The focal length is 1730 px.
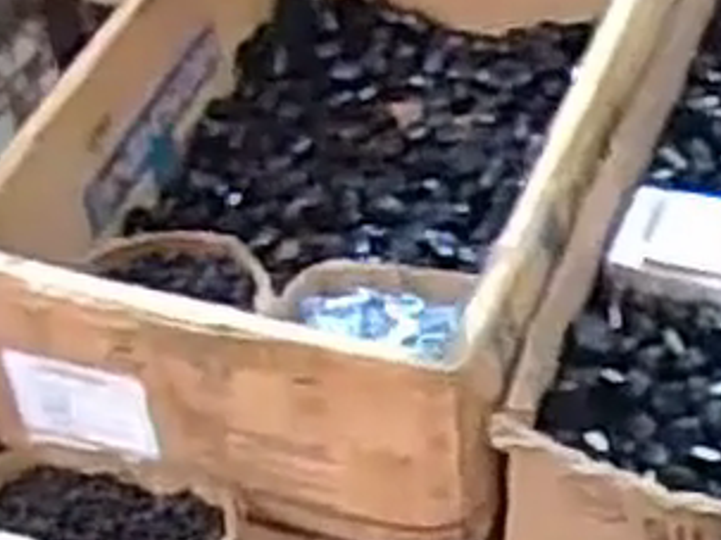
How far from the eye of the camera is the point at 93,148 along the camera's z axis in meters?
1.27

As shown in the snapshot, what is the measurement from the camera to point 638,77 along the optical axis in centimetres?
115.4

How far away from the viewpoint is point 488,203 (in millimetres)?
1280

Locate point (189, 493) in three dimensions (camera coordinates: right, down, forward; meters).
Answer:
(-0.110, 0.144, 1.115)

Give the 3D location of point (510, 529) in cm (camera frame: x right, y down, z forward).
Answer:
(9.1, 15.8, 105.0)

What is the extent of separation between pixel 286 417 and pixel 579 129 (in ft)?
0.89

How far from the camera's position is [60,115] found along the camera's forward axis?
123.5 cm

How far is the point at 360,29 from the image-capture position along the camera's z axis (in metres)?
1.43

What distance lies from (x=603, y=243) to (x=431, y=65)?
35.0 cm

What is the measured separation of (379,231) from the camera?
1277 millimetres

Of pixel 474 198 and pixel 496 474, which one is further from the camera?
pixel 474 198

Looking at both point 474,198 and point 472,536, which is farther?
point 474,198

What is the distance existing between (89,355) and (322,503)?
0.17 meters

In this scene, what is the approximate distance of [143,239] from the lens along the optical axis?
1.22 meters

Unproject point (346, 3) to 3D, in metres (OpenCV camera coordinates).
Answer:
(-0.011, -0.219, 1.440)

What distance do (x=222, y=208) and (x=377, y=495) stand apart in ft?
1.11

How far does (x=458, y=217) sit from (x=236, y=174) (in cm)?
18.1

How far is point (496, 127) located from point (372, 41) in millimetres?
147

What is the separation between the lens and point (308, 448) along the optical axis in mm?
1056

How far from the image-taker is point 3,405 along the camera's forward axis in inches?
44.47
